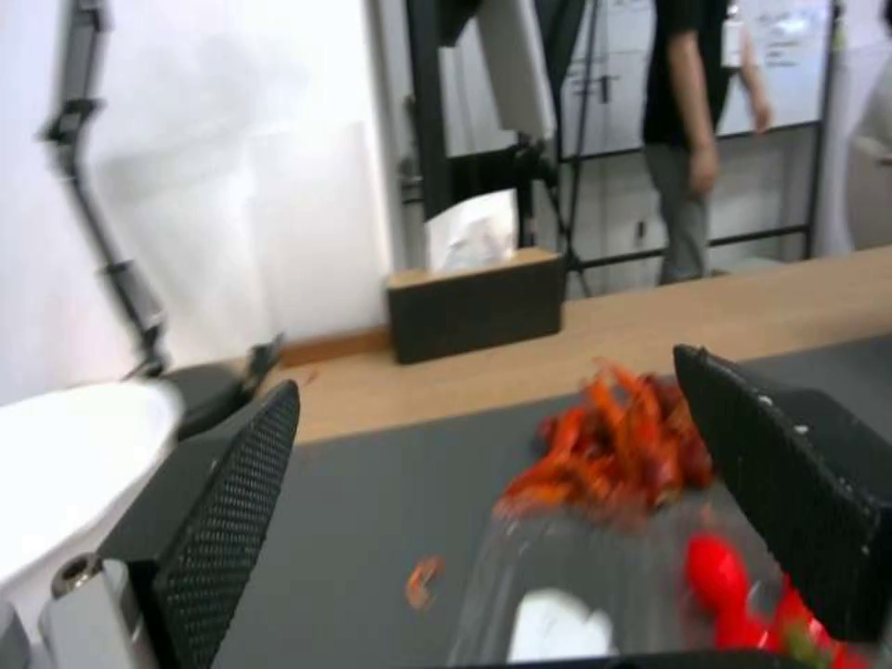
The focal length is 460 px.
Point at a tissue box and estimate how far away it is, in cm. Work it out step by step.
Pixel: (444, 314)
Opposite edges: (390, 320), (563, 287)
Size in pixels = sqrt((563 - 390)^2 + (320 - 287)^2) = 176 px
Actual size: about 22.6 cm
Distance from the camera = focal length * actual size / size in pixels = 460 * 22.6 / 176 = 59.1 cm
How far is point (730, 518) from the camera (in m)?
0.283
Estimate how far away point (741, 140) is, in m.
2.693
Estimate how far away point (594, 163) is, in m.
2.661
